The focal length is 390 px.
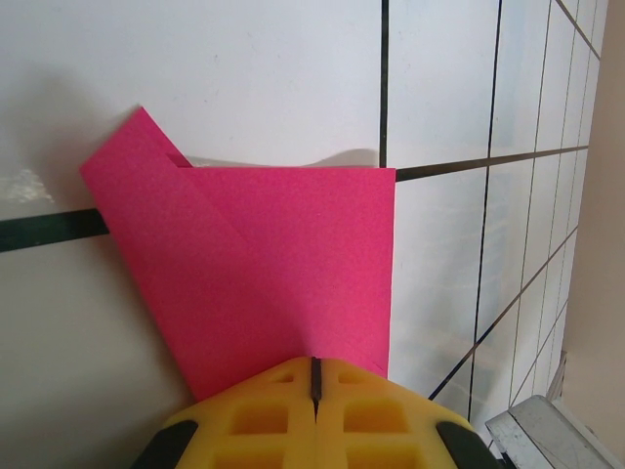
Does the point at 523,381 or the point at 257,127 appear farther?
the point at 523,381

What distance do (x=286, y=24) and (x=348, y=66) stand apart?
0.073 feet

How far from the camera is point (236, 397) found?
0.236 ft

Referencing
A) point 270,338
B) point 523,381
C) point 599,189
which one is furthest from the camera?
point 599,189

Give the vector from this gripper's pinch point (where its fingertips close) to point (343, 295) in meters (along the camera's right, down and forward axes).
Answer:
(0.007, -0.019, 0.008)

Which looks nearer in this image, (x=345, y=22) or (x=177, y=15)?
(x=177, y=15)

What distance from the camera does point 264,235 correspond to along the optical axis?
0.261ft

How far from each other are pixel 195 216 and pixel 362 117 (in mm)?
57

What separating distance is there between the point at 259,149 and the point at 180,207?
2.2 centimetres

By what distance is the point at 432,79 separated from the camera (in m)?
0.131

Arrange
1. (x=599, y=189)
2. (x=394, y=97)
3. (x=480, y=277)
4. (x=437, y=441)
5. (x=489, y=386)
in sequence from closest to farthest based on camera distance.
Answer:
(x=437, y=441)
(x=394, y=97)
(x=480, y=277)
(x=489, y=386)
(x=599, y=189)

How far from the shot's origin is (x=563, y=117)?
1.066ft

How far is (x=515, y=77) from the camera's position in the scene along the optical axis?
0.205 metres

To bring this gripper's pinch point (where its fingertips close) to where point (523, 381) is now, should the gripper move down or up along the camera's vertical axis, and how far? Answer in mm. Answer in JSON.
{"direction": "down", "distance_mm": 96}

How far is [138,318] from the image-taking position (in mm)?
63

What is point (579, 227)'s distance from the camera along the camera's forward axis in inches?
21.35

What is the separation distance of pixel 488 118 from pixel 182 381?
0.572 feet

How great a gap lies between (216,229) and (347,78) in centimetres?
5.3

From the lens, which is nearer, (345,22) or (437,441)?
(437,441)

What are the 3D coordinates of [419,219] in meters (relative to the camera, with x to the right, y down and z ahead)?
(0.039, -0.006, 0.137)

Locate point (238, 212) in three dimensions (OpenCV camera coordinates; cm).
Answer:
(-1.4, -0.5, 7.4)

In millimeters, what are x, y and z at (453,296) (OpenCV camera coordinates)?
(65, 27, 175)

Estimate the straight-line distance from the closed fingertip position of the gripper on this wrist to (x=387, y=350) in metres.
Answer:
0.037

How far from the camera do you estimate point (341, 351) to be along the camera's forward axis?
0.105 metres

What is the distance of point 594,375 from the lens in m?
0.583

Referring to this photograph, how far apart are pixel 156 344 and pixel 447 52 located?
13.4 cm

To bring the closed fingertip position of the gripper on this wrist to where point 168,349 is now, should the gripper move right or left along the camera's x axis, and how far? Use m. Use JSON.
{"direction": "left", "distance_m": 0.027}
